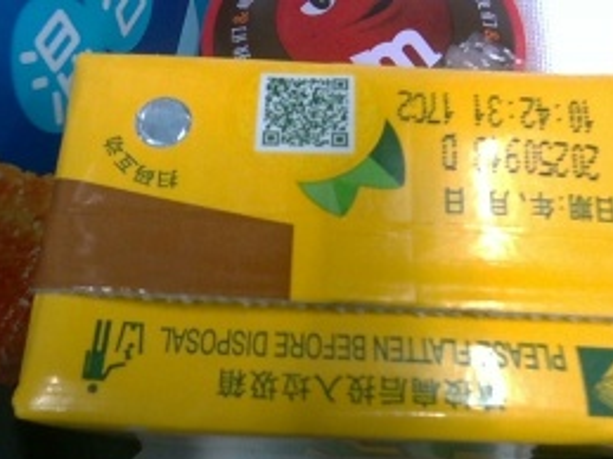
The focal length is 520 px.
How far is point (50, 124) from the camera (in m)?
0.07
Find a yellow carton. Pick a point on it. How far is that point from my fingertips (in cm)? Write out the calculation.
Where the fingertips would meet: pixel (313, 318), depth ~ 11.4 cm
Yellow carton: pixel (368, 254), depth ~ 6.6 cm
Ahead = object depth - fingertip depth = 6.6 - 11.4 = -4.8 cm
Right of the fingertips ~ 0.3 cm
Down from the fingertips ~ -1.1 cm
Total distance = sqrt(ahead**2 + right**2 + down**2) = sqrt((-4.8)**2 + 0.3**2 + (-1.1)**2) = 4.9 cm
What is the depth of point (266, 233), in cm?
6.7
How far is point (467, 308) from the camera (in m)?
0.06
